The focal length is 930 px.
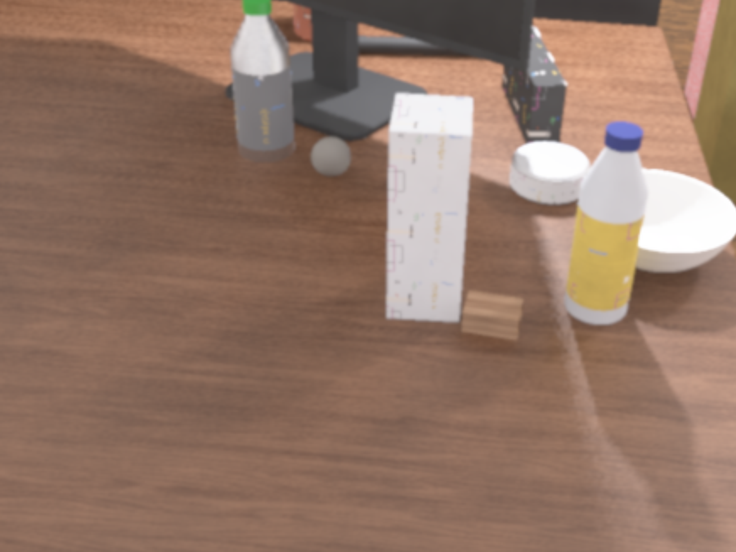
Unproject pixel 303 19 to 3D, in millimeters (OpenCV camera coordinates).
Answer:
(-92, -366, 1318)

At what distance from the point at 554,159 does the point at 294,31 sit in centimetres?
54.6

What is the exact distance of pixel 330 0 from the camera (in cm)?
110.5

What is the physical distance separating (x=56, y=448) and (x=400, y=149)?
337 mm

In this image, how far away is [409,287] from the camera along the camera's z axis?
0.803m

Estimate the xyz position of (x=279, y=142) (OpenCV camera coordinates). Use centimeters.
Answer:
(-9.8, -15.0, 104.3)

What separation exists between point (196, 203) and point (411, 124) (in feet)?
1.098

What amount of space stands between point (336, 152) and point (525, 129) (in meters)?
0.240

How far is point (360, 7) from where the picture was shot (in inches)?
42.58

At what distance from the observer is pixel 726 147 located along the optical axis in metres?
2.253

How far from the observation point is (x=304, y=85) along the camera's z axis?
3.920 ft

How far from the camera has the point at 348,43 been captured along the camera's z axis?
44.85 inches

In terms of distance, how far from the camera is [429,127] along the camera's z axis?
720mm

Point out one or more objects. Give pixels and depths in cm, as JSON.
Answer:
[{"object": "ball", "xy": [331, 156], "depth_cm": 99.7}, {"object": "can", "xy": [547, 173], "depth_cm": 96.4}, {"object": "bottle", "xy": [262, 85], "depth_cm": 99.6}]

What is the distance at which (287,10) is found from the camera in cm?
143.8
